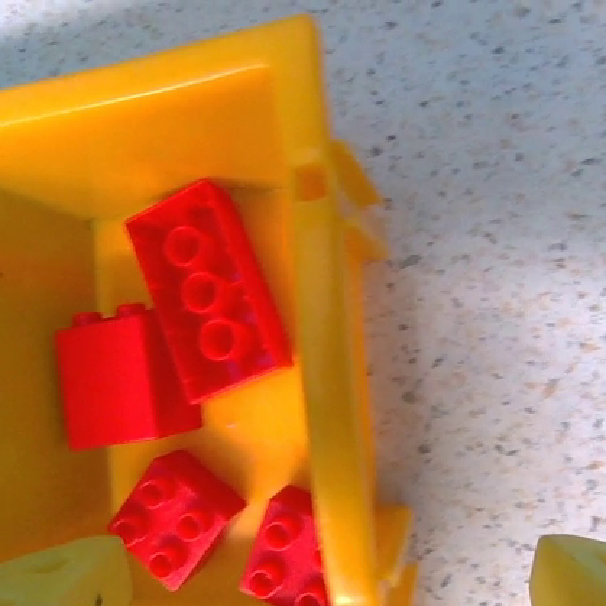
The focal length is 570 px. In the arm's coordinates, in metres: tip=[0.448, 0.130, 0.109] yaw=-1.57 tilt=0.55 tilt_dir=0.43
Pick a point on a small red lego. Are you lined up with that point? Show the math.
Small red lego: at (213, 303)
Where the gripper would land: (354, 529)
Gap right in the image ≈ -0.054 m
Gap up in the image ≈ 0.053 m
Image right, in the arm's axes = (cos(yaw), sin(yaw)) = (cos(-1.57), sin(-1.57)) = (0.001, -1.000)
Image up, in the arm's axes = (-sin(yaw), cos(yaw)) = (1.000, 0.001)
Move = gap right × image right + gap up × image up = -0.054 × (0.001, -1.000) + 0.053 × (1.000, 0.001) = (0.053, 0.054) m
Goal = tip + move = (0.448, 0.130) + (0.053, 0.054) = (0.501, 0.184) m
Length of the move = √(0.053² + 0.054²) = 0.076 m
Lined up (within 0.02 m)? 0.076 ≥ 0.02, so no
